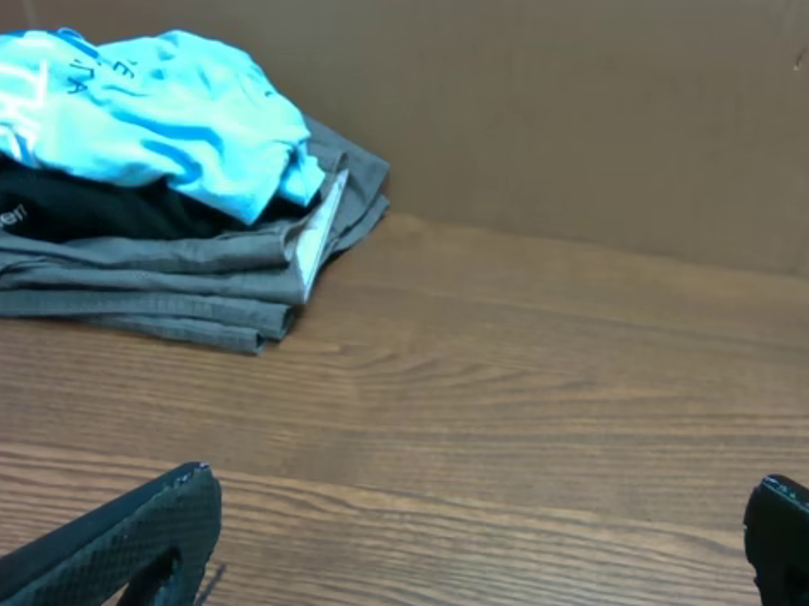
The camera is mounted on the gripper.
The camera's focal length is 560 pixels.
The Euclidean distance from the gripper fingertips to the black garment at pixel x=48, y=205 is 38.0 cm.
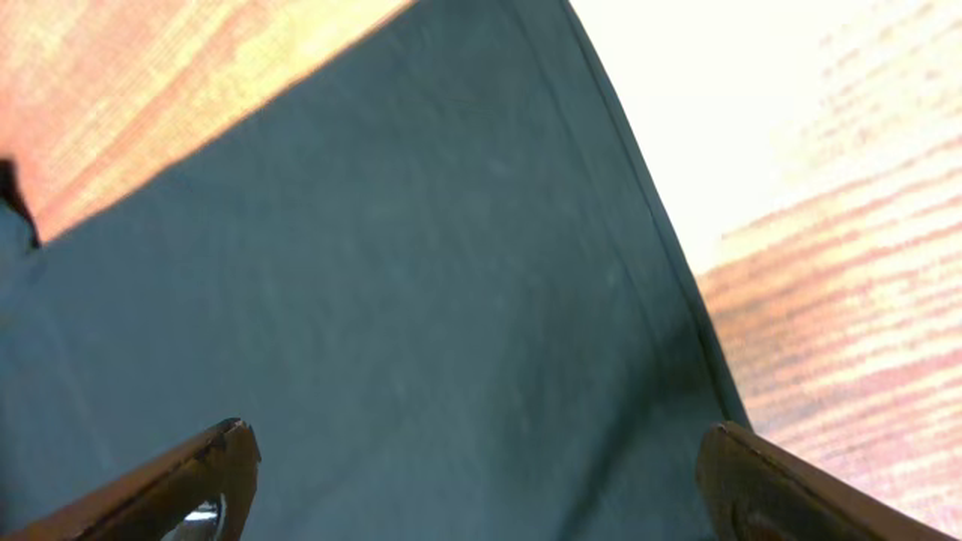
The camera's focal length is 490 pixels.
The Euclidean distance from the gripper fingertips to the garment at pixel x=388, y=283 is 15.5 cm.
